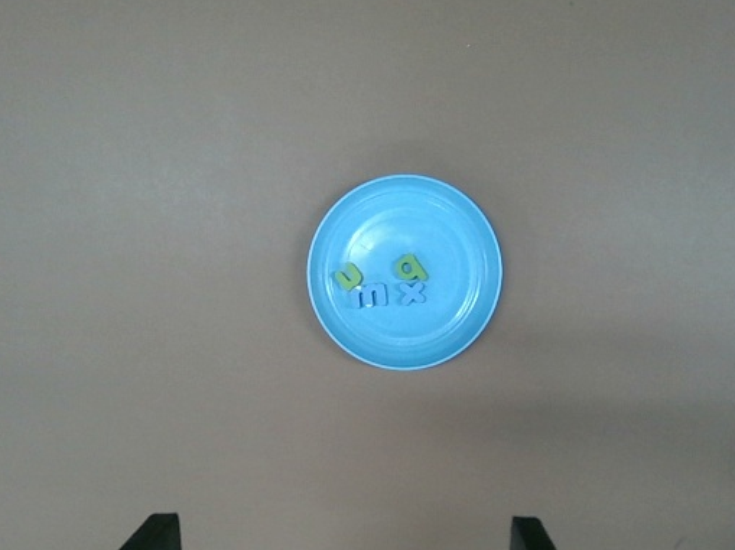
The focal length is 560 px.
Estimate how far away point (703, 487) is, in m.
0.637
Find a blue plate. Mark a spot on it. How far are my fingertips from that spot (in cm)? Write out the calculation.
Where the fingertips would meet: at (344, 548), depth ≈ 16.4 cm
Blue plate: at (413, 228), depth ≈ 58.6 cm
Forward = object depth - fingertip depth = 58.6 - 16.4 = 42.2 cm
Right of the fingertips ≈ 4.6 cm
Down from the fingertips ≈ -17.5 cm
Total distance = √(forward² + right² + down²) = √(42.2² + 4.6² + (-17.5)²) = 45.9 cm
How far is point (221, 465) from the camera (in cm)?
63.1
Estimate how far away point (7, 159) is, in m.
0.579
